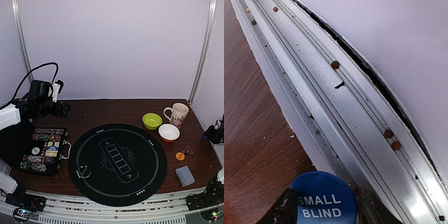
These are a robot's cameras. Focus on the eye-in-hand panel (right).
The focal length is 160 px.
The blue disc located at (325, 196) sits 1.5cm from the gripper's fingertips.
